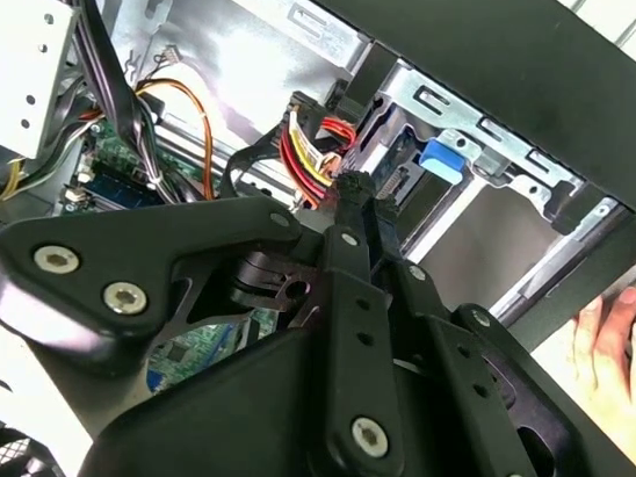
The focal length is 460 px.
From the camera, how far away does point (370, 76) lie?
0.148 meters

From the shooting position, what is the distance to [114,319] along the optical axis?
0.214ft

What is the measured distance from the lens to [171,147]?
339 mm

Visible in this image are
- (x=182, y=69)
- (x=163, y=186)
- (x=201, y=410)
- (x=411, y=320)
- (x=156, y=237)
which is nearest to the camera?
(x=201, y=410)

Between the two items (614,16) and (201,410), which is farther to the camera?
(614,16)

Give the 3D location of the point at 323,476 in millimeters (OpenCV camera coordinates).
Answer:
(1, 32, 60)

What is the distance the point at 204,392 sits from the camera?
66 mm

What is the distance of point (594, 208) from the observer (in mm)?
168

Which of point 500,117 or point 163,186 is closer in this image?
point 500,117

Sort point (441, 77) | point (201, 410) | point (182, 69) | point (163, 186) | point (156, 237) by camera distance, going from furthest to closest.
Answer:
point (182, 69)
point (163, 186)
point (441, 77)
point (156, 237)
point (201, 410)

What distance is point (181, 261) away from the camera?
0.085m

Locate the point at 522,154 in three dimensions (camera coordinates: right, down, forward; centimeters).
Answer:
(7.1, -2.9, 15.9)

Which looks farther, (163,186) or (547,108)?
(163,186)

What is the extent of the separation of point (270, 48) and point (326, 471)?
0.954 ft

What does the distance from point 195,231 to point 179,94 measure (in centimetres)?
25.8

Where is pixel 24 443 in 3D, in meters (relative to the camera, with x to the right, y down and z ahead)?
(-0.225, 0.157, 0.348)

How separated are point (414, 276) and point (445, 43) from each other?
0.236 ft

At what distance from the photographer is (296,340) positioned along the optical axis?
84mm

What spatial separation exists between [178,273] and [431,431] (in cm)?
5.3

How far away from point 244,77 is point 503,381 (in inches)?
10.61

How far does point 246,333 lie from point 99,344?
0.296 meters

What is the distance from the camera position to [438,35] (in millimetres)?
138

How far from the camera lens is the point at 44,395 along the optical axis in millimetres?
65
